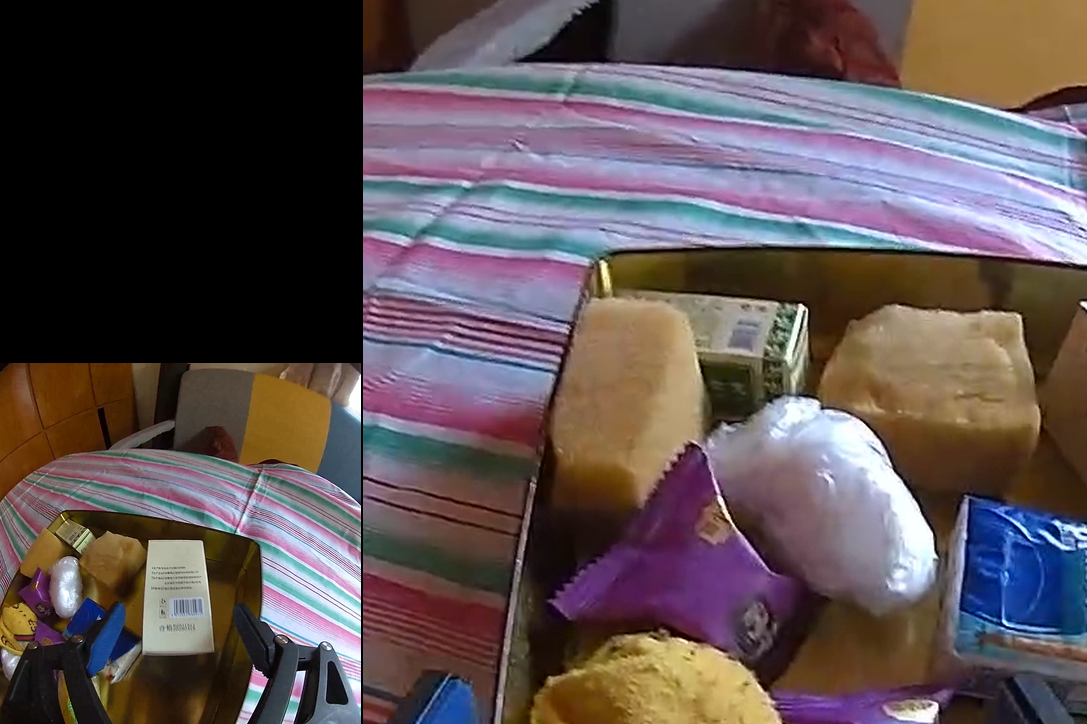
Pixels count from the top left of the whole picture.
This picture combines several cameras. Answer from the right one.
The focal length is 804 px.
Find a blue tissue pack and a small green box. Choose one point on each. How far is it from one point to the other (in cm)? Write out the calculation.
Blue tissue pack: pixel (1072, 606), depth ~ 19.9 cm
Small green box: pixel (753, 346), depth ~ 25.8 cm
Difference across the image ~ 11.4 cm
Depth difference = 25.8 - 19.9 = 5.9 cm
Distance = sqrt(difference across the image**2 + depth difference**2) = sqrt(11.4**2 + 5.9**2) = 12.8 cm
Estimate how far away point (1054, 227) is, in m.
0.408
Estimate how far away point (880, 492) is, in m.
0.210
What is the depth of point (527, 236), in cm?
37.5
